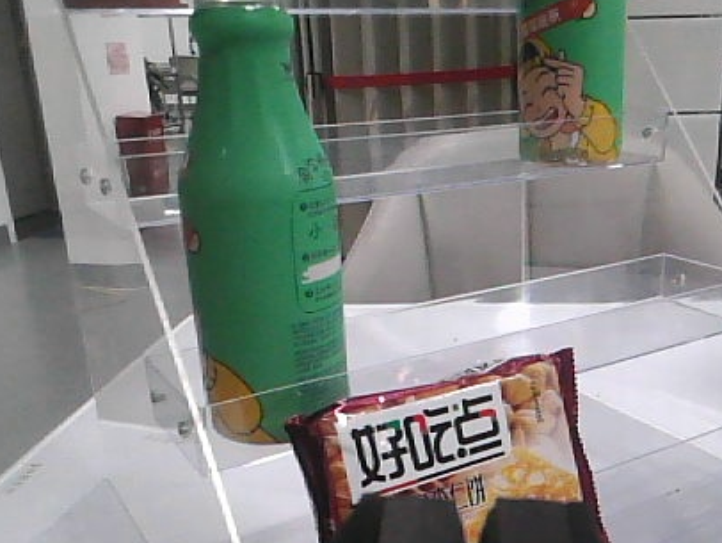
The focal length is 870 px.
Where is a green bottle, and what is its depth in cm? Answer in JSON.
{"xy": [256, 180], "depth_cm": 34.9}
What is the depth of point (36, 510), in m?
0.543
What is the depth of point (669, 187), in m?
1.039
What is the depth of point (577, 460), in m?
0.413
